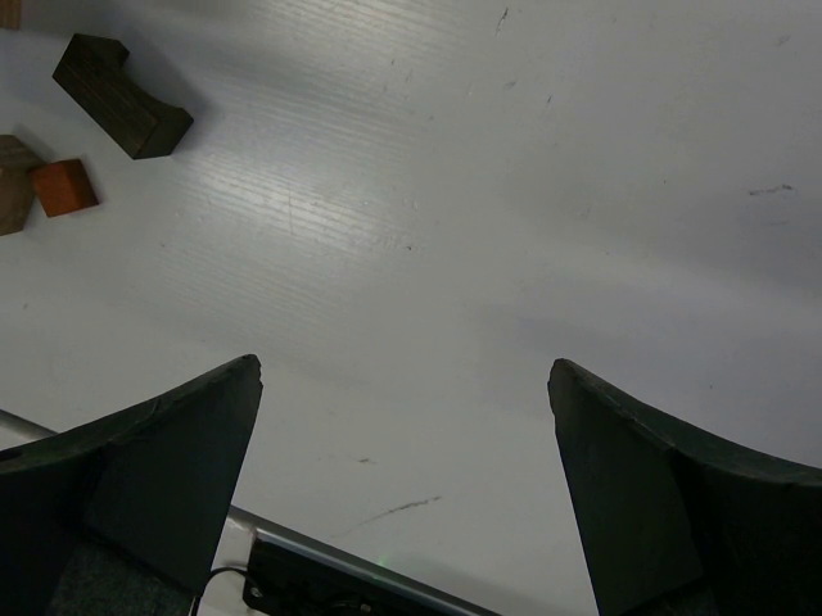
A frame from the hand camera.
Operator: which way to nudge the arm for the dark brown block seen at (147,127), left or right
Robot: I'm going with left.
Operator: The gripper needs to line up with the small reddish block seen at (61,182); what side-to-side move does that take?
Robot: 21.7 centimetres left to line up with the small reddish block seen at (61,182).
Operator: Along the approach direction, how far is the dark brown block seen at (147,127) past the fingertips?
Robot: Roughly 15.8 centimetres.
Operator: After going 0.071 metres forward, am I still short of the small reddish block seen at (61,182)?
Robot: yes
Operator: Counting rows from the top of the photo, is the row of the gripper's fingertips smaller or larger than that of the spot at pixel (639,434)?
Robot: The row number is smaller for the gripper's fingertips.
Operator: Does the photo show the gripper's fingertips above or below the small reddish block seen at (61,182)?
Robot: In the photo, the gripper's fingertips are below the small reddish block seen at (61,182).
